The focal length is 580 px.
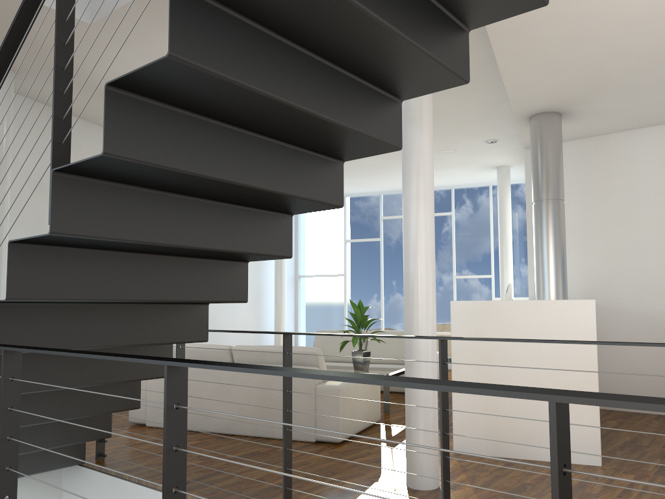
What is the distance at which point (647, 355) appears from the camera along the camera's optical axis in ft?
14.4

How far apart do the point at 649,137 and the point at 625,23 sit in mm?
1933

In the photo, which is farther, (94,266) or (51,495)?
(51,495)

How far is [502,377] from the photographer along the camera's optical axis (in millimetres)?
3127

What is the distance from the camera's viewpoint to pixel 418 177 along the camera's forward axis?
104 inches

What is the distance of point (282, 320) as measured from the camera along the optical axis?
746 cm

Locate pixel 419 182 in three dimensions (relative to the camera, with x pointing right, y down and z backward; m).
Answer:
(0.40, -0.38, -2.65)

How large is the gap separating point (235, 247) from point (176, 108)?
590mm

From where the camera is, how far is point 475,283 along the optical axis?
758 centimetres

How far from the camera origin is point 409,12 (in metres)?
1.50

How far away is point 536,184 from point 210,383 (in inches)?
105

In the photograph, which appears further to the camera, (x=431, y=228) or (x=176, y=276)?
(x=431, y=228)

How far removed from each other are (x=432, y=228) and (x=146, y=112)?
5.09ft

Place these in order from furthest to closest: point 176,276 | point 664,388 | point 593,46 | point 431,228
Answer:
1. point 664,388
2. point 593,46
3. point 431,228
4. point 176,276

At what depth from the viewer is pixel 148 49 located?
11.7ft

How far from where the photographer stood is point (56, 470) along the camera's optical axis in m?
3.14

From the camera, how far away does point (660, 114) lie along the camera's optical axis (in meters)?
4.17

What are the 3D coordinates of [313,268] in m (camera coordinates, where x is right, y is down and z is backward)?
(-0.28, 0.05, -8.48)

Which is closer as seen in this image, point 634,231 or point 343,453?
point 343,453

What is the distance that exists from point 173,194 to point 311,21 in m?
0.69

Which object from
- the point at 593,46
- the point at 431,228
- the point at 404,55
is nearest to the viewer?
the point at 404,55

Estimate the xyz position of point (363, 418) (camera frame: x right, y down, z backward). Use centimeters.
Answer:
(20, 100, -374)

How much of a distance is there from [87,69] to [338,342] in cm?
370
